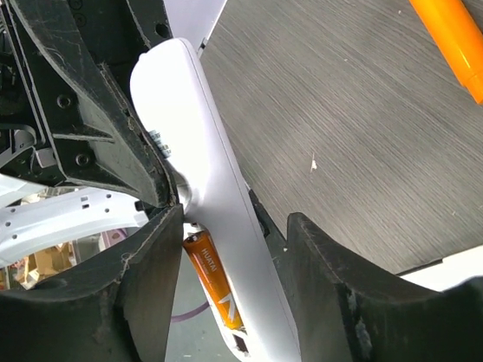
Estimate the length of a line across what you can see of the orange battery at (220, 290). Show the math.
Actual span ≈ 4.5 cm
Opposite edges: (193, 233), (239, 330)
Span in pixels = √((239 - 193)² + (330 - 233)²) = 107 px
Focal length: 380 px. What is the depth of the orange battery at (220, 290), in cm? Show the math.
Depth = focal length · actual span / span in pixels = 380 · 4.5 / 107 = 16.0 cm
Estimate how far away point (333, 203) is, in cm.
43.4
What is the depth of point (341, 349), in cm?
6.7
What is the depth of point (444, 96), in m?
0.346
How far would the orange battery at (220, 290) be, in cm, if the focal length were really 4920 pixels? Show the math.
Depth = focal length · actual span / span in pixels = 4920 · 4.5 / 107 = 206.9 cm
